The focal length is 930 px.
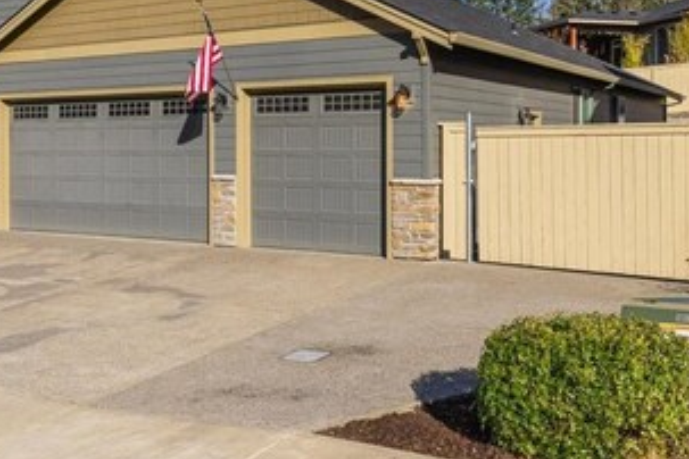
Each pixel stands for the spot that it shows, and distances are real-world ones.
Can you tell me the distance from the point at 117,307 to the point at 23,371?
2612mm

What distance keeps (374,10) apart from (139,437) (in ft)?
26.8

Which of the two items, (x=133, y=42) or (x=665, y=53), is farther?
(x=665, y=53)

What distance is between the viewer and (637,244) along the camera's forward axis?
11844 millimetres

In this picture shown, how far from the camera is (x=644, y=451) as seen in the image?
17.8 feet

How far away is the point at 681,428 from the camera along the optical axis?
18.2 feet

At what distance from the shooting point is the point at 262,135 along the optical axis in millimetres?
14670

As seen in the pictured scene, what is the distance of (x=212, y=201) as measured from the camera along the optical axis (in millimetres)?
14981

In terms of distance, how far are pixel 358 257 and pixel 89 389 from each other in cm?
662

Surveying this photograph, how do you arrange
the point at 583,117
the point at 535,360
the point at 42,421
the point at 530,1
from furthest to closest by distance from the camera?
1. the point at 530,1
2. the point at 583,117
3. the point at 42,421
4. the point at 535,360

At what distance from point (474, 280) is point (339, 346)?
3.55 meters

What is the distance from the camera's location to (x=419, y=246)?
1328 centimetres

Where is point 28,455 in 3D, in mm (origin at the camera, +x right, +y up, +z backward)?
(-2017, -1436, -5945)

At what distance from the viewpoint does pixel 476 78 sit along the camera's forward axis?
1445 centimetres

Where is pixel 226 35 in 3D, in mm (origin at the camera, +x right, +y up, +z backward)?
(-1906, 3136, -14676)

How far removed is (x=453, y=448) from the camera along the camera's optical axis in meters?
5.94

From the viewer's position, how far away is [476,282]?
11.7 meters

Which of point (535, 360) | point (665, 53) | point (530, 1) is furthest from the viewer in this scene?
point (530, 1)

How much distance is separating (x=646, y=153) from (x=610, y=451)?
22.8 ft

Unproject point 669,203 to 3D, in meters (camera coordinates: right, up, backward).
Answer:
(3.87, 0.34, -11.56)

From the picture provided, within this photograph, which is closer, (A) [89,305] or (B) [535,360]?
(B) [535,360]

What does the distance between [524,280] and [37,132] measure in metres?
9.98

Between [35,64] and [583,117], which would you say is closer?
[35,64]
